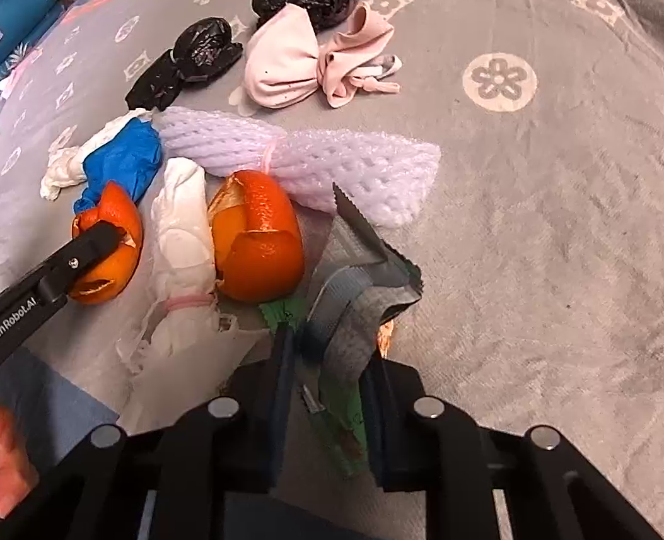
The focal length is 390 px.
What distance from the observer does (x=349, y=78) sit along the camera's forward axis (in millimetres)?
198

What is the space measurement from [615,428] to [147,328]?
182 mm

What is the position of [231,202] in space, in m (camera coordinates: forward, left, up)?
(0.166, 0.045, 0.029)

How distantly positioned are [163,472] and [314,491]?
83 mm

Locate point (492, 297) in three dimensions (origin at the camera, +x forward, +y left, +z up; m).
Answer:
(0.139, -0.061, -0.011)

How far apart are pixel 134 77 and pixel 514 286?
1.322ft

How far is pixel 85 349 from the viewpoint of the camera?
0.647 ft

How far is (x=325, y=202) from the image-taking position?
16.1 centimetres

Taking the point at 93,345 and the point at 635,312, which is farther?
the point at 93,345

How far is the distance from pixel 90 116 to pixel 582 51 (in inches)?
17.81

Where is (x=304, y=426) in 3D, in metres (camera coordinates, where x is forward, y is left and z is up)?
(0.139, 0.010, -0.060)

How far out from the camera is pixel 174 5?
372mm

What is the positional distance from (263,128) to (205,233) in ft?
0.21

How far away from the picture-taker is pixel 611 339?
0.12 m

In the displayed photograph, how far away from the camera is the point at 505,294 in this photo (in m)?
0.14

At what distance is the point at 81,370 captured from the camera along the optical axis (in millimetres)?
191

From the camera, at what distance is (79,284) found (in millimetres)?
175

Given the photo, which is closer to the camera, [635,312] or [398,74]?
[635,312]

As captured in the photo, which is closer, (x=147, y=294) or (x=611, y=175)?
(x=611, y=175)

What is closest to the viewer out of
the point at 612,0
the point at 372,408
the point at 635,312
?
the point at 372,408

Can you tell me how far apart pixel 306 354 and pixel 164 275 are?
73 mm

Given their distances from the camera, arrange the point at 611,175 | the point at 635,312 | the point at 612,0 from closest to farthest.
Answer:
the point at 635,312 < the point at 611,175 < the point at 612,0

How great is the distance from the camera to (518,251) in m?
0.14
